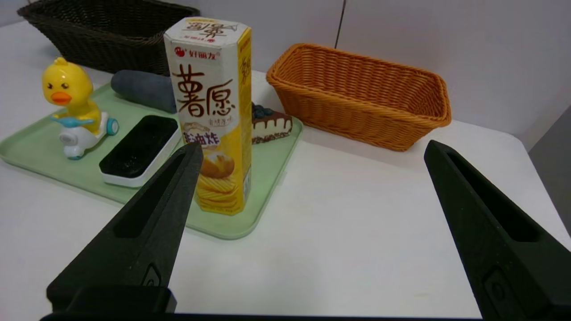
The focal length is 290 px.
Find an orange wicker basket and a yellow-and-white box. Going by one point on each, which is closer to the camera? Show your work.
Orange wicker basket: at (383, 115), depth ~ 42.4 cm
Yellow-and-white box: at (207, 43), depth ~ 21.5 cm
Comparison: 21.5 < 42.4
Answer: yellow-and-white box
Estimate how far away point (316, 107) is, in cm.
46.9
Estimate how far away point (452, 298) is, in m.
0.310
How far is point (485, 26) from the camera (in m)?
0.478
